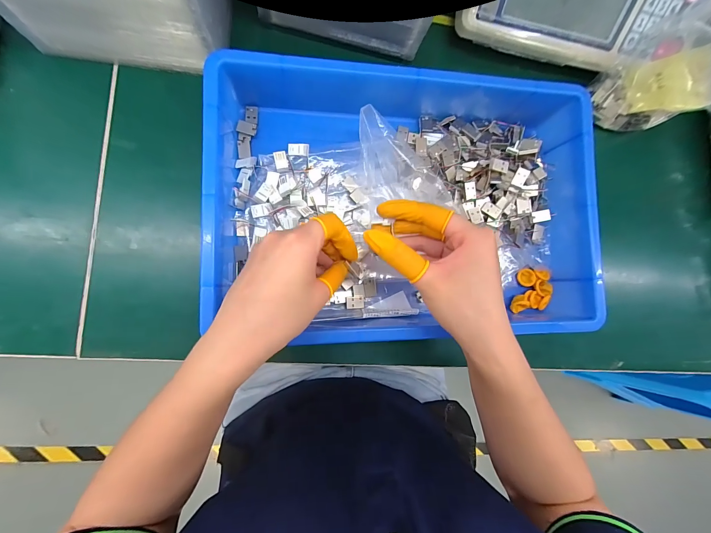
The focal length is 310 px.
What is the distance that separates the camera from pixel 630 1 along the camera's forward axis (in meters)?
0.325

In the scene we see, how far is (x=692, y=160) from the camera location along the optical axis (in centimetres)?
41.5

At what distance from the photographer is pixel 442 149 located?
1.075 feet

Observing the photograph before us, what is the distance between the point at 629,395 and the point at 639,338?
0.968 meters

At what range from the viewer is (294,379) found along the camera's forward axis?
1.502 feet

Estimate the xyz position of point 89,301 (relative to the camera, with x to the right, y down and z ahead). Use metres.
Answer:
(-0.242, 0.032, 0.279)

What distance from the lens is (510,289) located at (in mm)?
337

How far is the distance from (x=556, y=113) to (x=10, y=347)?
1.894 feet

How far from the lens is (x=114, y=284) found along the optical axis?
0.281m

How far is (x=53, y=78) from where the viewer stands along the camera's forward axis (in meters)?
0.301

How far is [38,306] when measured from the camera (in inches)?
10.75

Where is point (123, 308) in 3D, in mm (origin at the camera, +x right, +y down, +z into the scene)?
(-213, 38, 281)

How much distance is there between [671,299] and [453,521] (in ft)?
1.383

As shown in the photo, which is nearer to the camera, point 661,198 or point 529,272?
point 529,272

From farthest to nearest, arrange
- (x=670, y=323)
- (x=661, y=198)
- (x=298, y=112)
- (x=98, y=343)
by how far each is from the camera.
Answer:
(x=661, y=198) > (x=670, y=323) > (x=298, y=112) > (x=98, y=343)

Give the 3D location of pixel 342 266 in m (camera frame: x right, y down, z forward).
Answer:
(-0.011, 0.000, 0.267)

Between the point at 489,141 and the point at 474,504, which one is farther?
the point at 489,141

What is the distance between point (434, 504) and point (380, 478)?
41mm

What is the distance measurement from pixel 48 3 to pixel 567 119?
34.57 inches

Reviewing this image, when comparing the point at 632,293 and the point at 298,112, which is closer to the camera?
the point at 298,112

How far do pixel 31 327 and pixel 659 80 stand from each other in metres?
0.675

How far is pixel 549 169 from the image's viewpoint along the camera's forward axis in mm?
342

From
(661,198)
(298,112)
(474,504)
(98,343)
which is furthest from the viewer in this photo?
(661,198)
